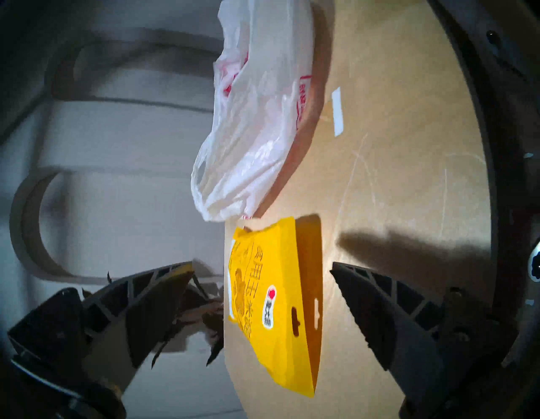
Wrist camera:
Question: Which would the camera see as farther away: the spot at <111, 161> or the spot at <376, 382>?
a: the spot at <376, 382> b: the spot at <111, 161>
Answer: b

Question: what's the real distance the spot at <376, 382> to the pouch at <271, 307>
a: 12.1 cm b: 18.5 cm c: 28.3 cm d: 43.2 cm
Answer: a

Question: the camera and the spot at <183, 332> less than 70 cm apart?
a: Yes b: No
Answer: b

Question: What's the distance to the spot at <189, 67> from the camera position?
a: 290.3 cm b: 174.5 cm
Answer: b

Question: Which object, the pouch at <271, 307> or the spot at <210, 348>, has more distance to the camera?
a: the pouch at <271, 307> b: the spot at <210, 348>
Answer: b

